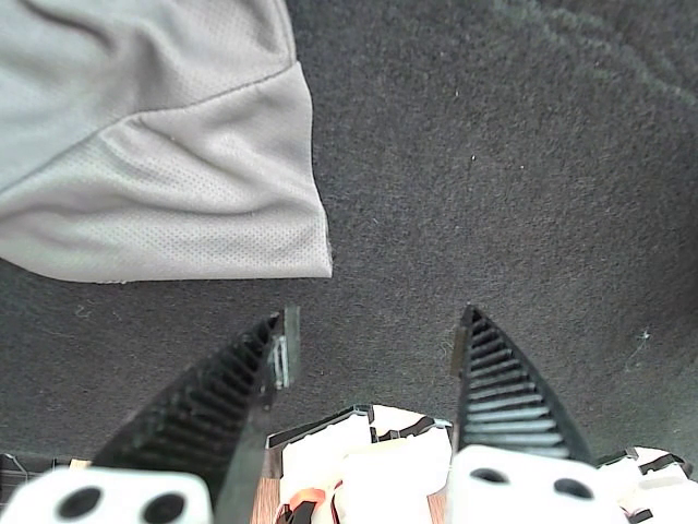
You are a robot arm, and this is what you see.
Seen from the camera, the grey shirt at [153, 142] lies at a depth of 15 cm.
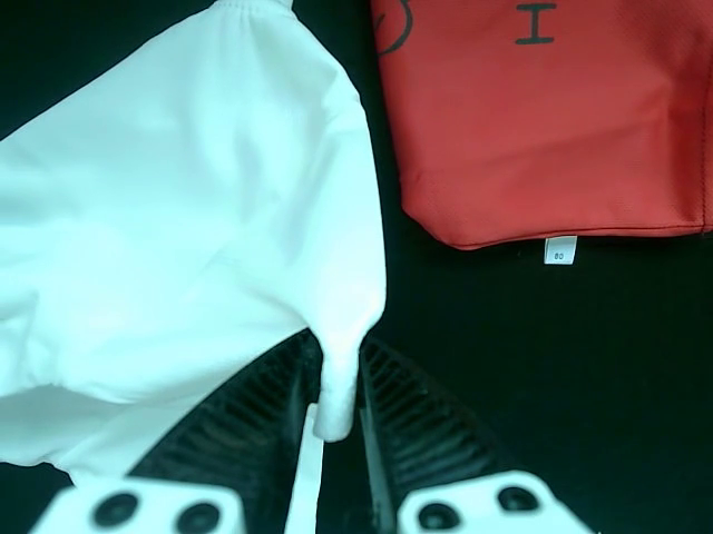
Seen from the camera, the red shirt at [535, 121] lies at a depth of 22 cm.
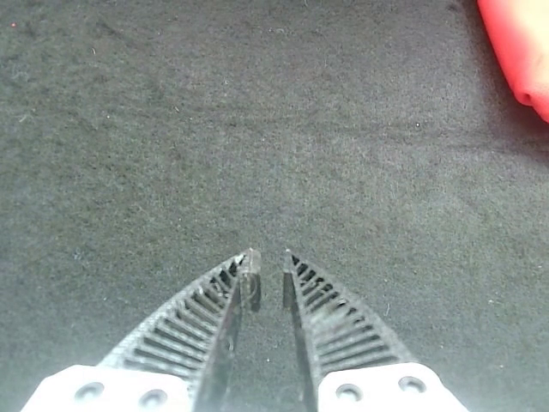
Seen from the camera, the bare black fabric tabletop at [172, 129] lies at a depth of 19 cm.
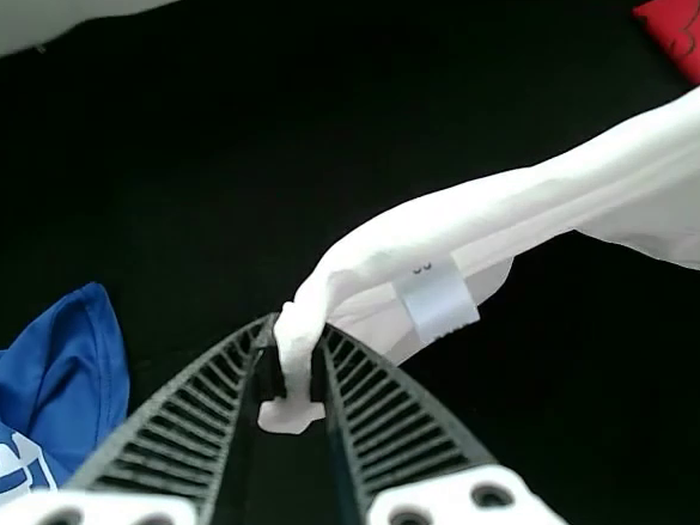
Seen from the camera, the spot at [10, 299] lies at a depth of 44 cm.
